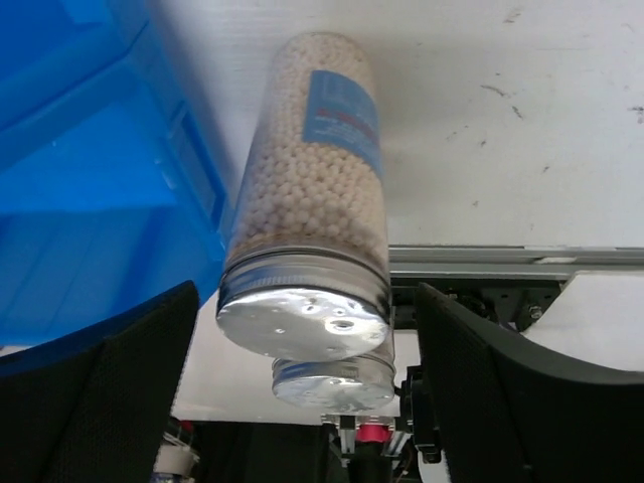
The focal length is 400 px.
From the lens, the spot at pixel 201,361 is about 55 cm away.
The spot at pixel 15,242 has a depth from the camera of 30 cm.
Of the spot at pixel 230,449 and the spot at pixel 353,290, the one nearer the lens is the spot at pixel 353,290.
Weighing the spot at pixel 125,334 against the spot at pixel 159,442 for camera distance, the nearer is the spot at pixel 125,334.
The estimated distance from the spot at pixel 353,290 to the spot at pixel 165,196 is 22 cm.
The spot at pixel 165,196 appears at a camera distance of 29 cm.
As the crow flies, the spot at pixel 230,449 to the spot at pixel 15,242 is 77 cm.
